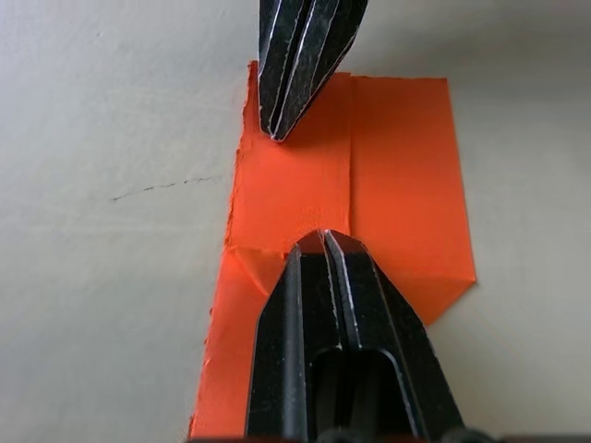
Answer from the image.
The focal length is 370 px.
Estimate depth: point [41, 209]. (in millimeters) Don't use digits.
One hundred sixteen millimetres
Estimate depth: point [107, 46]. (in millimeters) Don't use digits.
One hundred fifty millimetres
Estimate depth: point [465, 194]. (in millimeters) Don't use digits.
One hundred fifteen millimetres
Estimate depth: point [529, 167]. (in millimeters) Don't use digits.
One hundred twenty millimetres
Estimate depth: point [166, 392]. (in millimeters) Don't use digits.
Ninety-one millimetres
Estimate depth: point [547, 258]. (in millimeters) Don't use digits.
One hundred six millimetres
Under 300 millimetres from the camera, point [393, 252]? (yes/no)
Yes
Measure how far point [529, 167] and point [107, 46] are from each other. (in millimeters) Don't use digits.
One hundred sixty-nine millimetres
